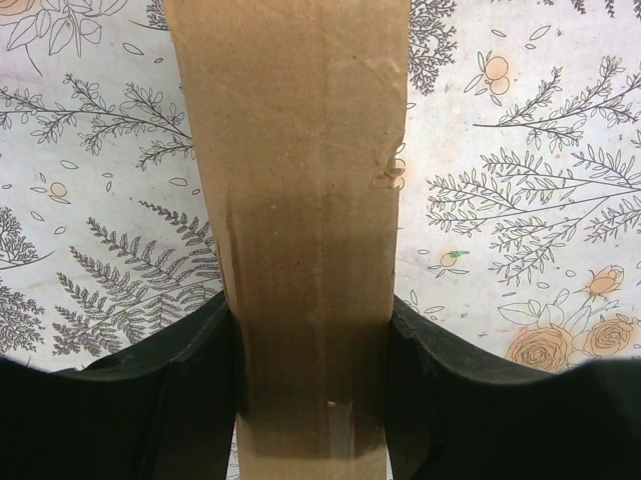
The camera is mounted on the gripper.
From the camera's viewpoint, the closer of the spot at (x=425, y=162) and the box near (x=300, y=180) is the box near (x=300, y=180).
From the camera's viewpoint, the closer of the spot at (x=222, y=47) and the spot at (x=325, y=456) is the spot at (x=222, y=47).
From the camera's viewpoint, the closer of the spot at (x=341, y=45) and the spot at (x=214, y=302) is the spot at (x=341, y=45).
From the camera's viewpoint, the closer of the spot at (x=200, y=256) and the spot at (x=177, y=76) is the spot at (x=177, y=76).
